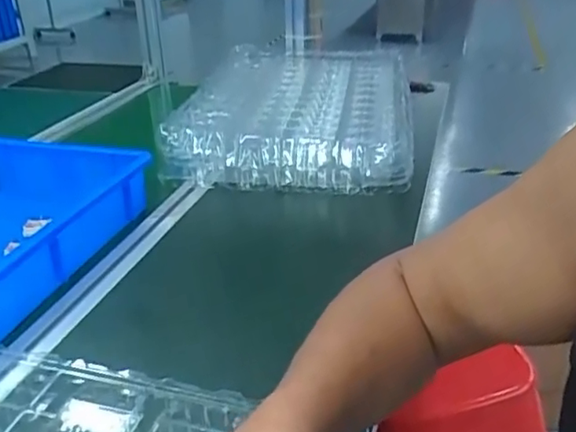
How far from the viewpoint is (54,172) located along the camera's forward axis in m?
0.866

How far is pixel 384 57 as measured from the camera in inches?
46.96

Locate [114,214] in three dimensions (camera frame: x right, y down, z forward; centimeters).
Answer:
(-21.0, -0.1, 72.1)

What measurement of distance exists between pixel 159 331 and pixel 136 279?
0.069 meters

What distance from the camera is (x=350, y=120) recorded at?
93.3 centimetres

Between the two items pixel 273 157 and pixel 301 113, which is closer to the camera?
pixel 273 157

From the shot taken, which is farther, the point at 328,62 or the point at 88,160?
the point at 328,62

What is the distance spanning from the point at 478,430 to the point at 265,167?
0.484 metres

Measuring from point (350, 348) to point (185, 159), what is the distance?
55.0cm

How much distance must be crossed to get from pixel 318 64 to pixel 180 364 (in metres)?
0.711

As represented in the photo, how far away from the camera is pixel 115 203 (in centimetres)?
72.4

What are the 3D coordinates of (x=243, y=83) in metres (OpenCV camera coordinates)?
(-0.081, -0.239, 1.075)

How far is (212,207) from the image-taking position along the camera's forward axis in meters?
0.815

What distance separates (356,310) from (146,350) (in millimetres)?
385

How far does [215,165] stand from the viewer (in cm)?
83.6

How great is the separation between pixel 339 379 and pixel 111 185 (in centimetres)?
48.9

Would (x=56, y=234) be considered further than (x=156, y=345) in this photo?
No

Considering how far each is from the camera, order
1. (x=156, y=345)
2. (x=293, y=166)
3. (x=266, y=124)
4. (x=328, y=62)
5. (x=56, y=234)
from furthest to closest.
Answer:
1. (x=328, y=62)
2. (x=266, y=124)
3. (x=293, y=166)
4. (x=156, y=345)
5. (x=56, y=234)

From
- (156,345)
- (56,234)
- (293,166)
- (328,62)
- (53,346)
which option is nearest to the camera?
(53,346)

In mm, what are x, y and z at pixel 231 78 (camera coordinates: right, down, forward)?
(-101, -246, 1068)

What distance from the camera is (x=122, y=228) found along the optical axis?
0.735 meters

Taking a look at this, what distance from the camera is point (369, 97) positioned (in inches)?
41.23

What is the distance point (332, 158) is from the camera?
2.600 feet
